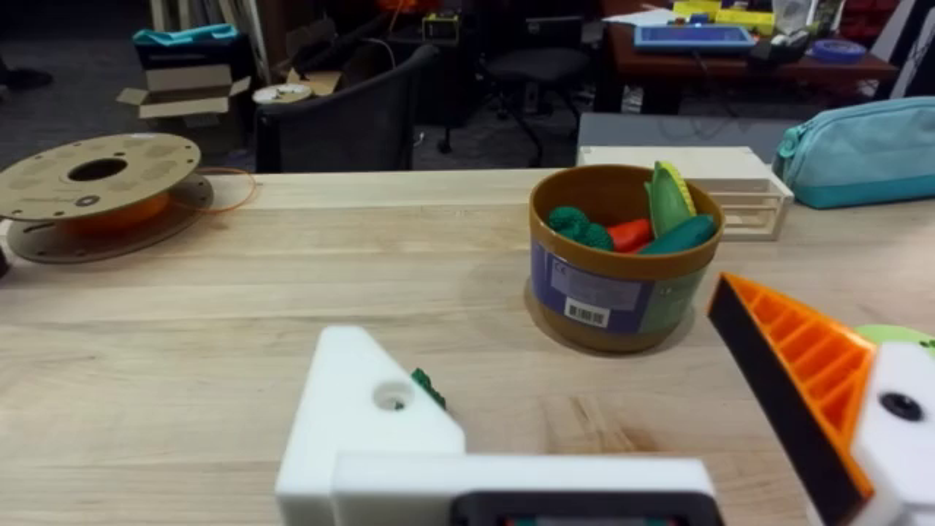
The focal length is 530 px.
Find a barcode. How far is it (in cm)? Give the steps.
Position in the image: (585, 313)
Endpoints: (564, 306), (608, 320)
Apparent size = sqrt((608 - 564)^2 + (320 - 306)^2) = 46 px
Physical size ≈ 3.2 cm
Depth = focal length * physical size / apparent size = 530 * 3.2 / 46 = 36.9 cm
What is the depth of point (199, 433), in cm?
35.2
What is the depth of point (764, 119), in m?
1.478
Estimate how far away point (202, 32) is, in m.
2.945
